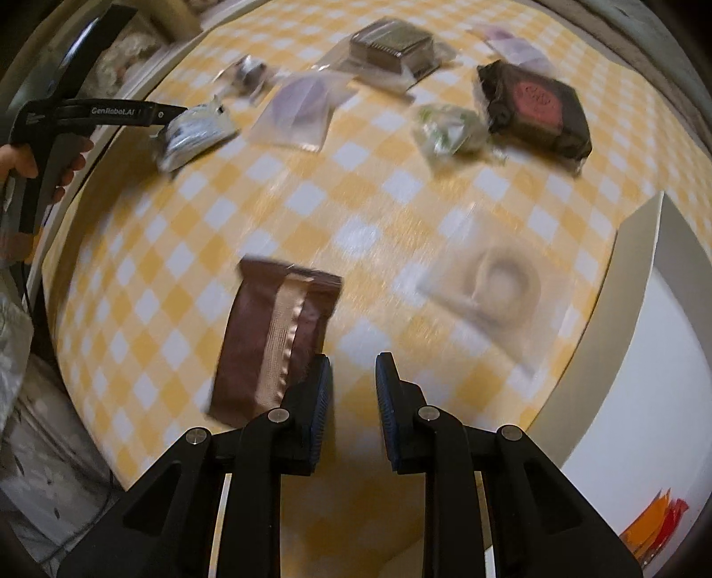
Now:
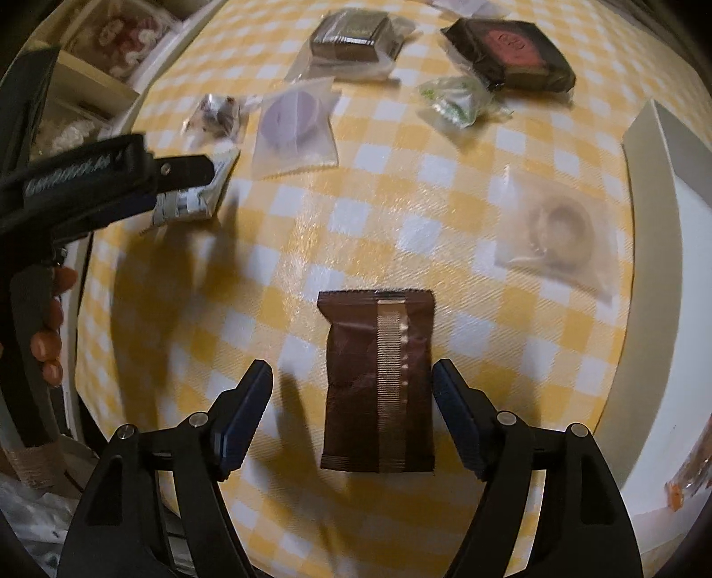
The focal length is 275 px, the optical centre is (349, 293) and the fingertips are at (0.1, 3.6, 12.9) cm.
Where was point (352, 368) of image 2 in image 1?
[248, 326]
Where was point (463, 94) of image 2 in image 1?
[459, 124]
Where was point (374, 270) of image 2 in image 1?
[304, 251]
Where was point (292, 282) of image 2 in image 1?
[235, 236]
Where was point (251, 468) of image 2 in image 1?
[145, 386]
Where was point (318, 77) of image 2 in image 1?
[342, 71]
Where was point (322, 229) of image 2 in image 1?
[279, 202]
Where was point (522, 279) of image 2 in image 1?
[439, 313]
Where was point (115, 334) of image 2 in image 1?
[90, 230]
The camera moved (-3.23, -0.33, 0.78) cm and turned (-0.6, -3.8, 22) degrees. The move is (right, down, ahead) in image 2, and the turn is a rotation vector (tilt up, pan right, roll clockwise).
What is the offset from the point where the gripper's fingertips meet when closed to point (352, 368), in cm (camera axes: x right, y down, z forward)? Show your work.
Match in image 1: (248, 326)
Lens distortion: small
Corrected for the turn = (248, 326) rotated by (0.6, 3.8, -22) degrees = (287, 354)
Parallax in x = 287 - 352 = -65 px
Pixels from centre = 287 - 349 = -62 px
Depth = (focal length · move right - pixels from centre · move ahead) / parallax = (275 · (-3.23) - (-62) · 0.78) / (-65) = (-888.25 - (-48.36)) / (-65) = -839.89 / (-65) = 12.9 cm
Right of the camera = (x - centre x) · depth / focal length = (352 - 349) · 12.9 / 275 = 0.1 cm
Down from the camera = (y - centre y) · depth / focal length = (368 - 293) · 12.9 / 275 = 3.5 cm
From the fingertips = (right, down, depth) - fingertips = (0.1, 3.5, 12.9) - (0.1, 3.6, 12.9) = (0.0, -0.1, 0.0) cm
Between the fingers? yes
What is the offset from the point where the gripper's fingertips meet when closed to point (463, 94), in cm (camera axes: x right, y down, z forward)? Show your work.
Match in image 1: (459, 124)
Lens distortion: too large to triangulate
Depth by eye ≈ 11.5 cm
Right of the camera ≈ 6.5 cm
Down from the camera ≈ -11.3 cm
From the fingertips = (right, down, depth) - fingertips = (6.5, -11.3, 11.5) - (0.1, 3.6, 12.9) = (6.4, -14.9, -1.4) cm
Between the fingers? no
